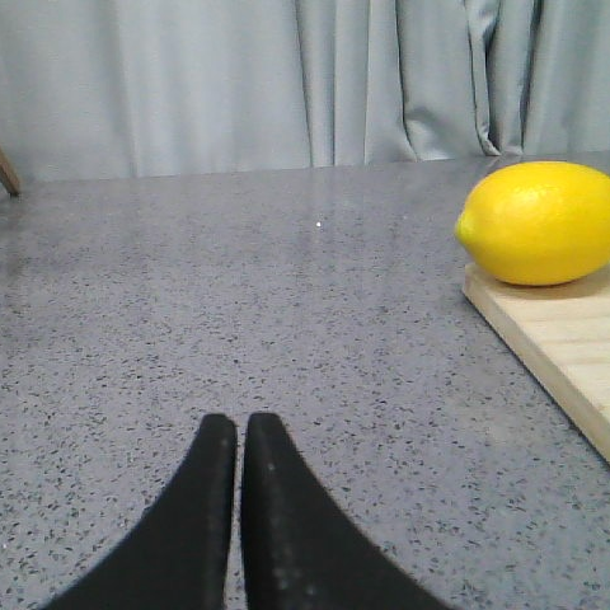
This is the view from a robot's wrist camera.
Prompt: How far should you strafe to line up with the lemon (meters)? Just the number. Positive means right.
Response: +0.148

Prompt: Tell me whether the jaws would still fall short of the lemon once pushed 0.3 m along their axis.
Response: nope

